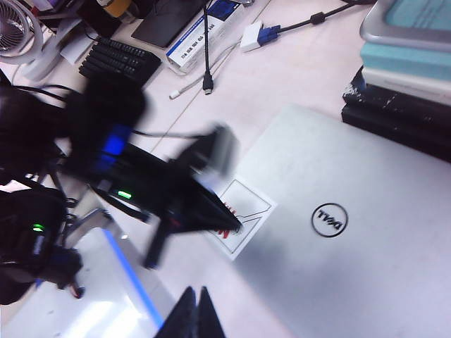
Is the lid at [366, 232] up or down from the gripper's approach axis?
down
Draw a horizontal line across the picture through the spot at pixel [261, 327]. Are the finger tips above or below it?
above
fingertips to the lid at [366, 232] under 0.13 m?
no
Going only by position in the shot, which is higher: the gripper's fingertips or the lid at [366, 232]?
the lid at [366, 232]
